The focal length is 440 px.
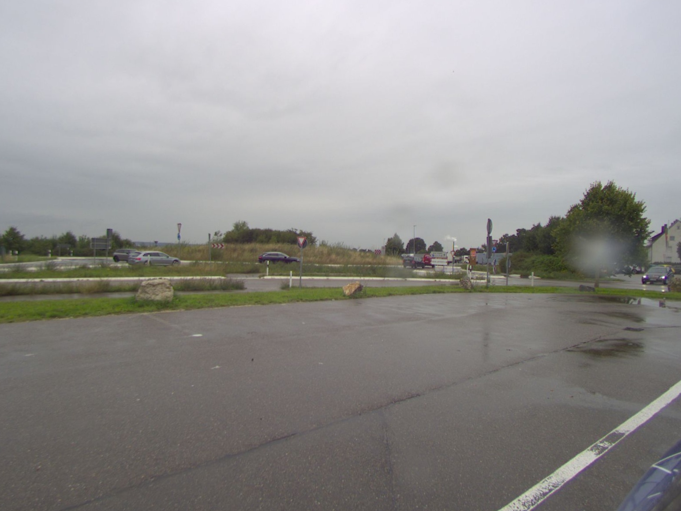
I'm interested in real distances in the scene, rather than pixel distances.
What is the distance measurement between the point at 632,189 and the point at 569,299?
11.4 metres

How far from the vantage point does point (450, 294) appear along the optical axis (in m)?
15.1

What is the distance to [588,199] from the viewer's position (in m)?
24.6

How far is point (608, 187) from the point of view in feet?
78.3

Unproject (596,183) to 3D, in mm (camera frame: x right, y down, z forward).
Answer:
(13551, -3706, 24089)

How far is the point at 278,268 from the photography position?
38.3 metres

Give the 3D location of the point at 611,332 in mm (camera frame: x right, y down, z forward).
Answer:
(5173, 1427, 8755)

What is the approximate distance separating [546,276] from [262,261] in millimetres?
28620

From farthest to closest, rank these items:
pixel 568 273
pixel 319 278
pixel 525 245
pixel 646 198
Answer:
pixel 525 245, pixel 568 273, pixel 319 278, pixel 646 198

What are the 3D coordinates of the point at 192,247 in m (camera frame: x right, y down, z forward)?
(-18.57, -0.90, 53.73)

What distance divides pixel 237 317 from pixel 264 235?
5784 cm

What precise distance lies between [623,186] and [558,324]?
1848 centimetres

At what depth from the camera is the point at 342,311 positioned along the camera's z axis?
1022 centimetres

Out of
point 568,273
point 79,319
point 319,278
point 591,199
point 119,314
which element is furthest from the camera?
point 568,273

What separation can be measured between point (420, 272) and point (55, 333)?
3565cm

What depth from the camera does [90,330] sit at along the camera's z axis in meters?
7.07

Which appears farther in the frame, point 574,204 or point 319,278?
point 319,278

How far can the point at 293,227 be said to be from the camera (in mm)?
71769

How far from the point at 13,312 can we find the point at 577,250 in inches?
980

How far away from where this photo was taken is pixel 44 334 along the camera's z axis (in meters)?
6.62

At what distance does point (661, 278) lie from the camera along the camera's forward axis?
127 feet

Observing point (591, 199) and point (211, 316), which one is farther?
point (591, 199)

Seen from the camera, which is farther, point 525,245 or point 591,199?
point 525,245
